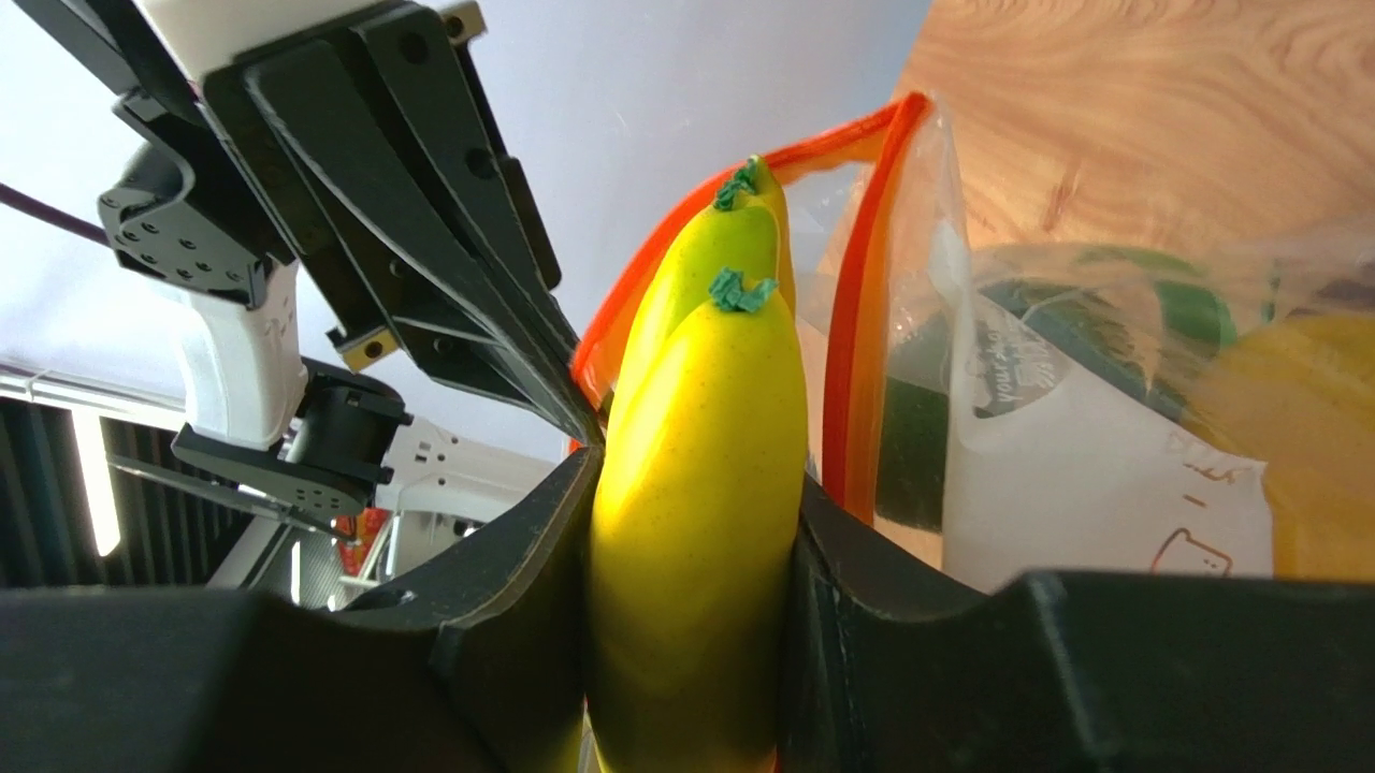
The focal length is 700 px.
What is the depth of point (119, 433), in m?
3.032
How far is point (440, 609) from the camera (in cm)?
6.7
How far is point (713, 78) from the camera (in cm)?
67.3
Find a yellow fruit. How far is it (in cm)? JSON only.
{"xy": [699, 490], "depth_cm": 9.2}
